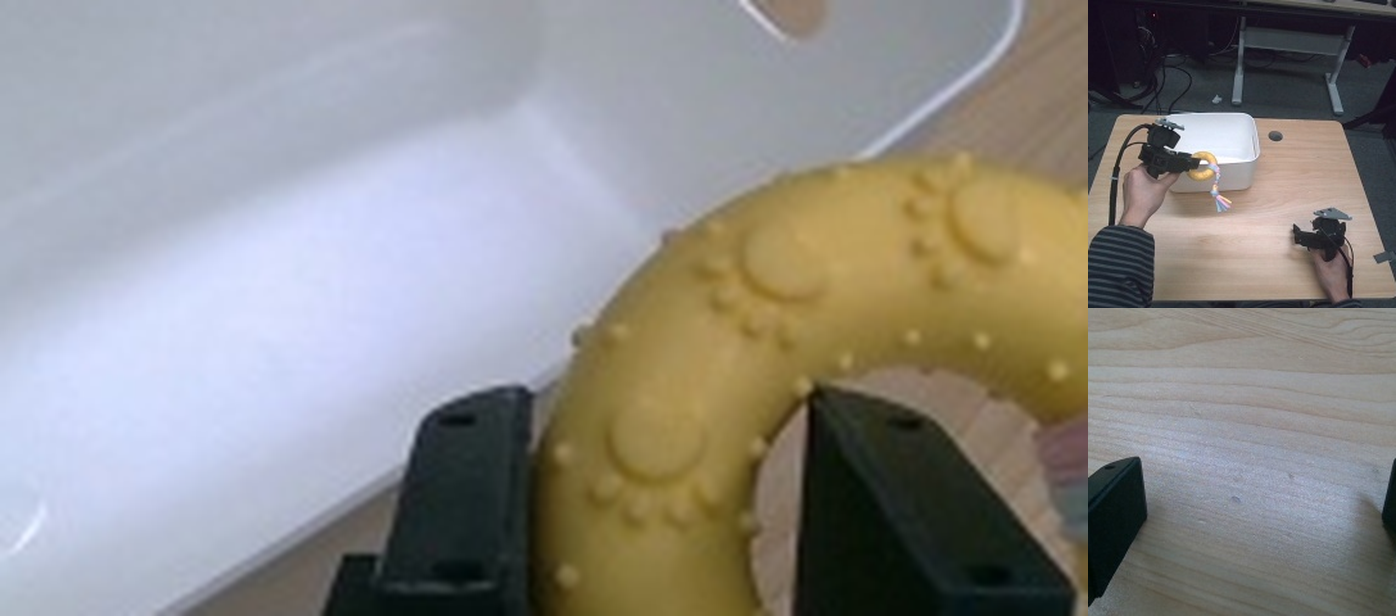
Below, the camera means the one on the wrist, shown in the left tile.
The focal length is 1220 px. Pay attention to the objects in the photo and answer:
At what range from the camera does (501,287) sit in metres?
0.349

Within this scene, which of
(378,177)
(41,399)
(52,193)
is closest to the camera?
(41,399)

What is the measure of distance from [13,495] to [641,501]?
0.249m

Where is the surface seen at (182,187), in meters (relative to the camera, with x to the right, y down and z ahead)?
(-0.101, -0.033, 0.345)

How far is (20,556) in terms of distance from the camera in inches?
11.42

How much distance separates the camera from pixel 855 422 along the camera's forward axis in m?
0.094

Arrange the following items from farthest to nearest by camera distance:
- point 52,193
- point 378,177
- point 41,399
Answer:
point 378,177 → point 52,193 → point 41,399

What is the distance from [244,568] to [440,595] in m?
0.080

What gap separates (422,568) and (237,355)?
259 mm

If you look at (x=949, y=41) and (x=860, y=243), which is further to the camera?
(x=949, y=41)

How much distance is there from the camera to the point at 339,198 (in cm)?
35.5

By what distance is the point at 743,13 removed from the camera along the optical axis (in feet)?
0.982

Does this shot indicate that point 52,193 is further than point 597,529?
Yes

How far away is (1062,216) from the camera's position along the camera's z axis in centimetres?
9.6

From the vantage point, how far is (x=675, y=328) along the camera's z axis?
3.74 inches

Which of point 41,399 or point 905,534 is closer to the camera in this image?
point 905,534

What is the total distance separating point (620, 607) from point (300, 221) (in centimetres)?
27.3

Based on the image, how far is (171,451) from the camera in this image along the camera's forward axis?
1.015 ft

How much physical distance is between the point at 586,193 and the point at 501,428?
0.275 m

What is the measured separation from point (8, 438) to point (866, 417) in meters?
0.264

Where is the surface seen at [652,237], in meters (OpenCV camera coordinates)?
(0.032, -0.020, 0.360)

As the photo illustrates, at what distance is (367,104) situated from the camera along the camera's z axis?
369mm

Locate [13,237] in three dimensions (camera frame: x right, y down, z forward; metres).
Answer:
(-0.140, -0.018, 0.325)
